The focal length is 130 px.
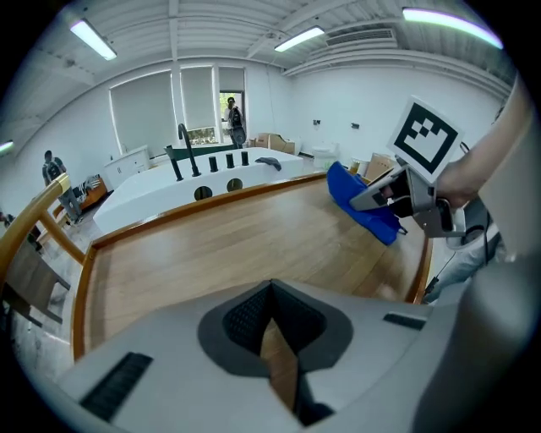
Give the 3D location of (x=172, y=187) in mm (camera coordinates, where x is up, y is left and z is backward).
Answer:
(161, 509, -572)

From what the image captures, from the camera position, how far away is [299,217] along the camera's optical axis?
198 mm

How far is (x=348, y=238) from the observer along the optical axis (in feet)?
0.546

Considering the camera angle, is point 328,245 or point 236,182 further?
point 236,182

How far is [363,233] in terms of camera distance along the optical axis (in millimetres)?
173

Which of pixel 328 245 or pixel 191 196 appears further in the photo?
pixel 191 196

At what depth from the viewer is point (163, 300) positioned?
3.83 inches

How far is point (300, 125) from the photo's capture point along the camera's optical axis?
10.237 ft

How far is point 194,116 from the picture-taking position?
7.822 ft

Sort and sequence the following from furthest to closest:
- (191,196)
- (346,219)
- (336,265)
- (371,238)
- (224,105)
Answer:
(224,105) > (191,196) > (346,219) > (371,238) > (336,265)

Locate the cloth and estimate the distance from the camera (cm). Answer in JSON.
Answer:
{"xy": [342, 185], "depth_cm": 20.6}

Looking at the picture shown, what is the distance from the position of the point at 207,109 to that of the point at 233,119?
2.919 feet

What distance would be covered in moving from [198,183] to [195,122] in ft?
10.526

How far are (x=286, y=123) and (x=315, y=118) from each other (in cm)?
104.8

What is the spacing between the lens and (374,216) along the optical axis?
17.2 centimetres

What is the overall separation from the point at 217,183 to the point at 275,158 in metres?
0.473

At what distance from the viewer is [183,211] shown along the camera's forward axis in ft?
0.622

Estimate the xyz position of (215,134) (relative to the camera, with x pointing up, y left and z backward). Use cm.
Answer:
(223.4, 145.9, -294.0)
